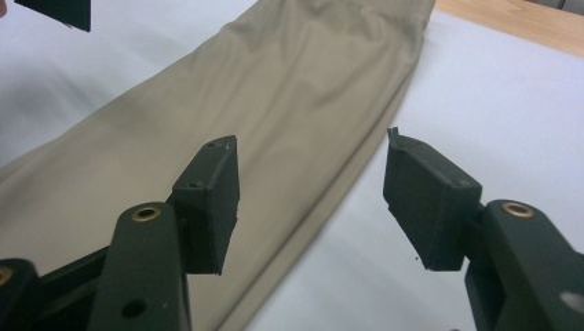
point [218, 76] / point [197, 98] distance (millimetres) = 26
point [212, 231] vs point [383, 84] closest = point [212, 231]
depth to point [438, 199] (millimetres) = 74
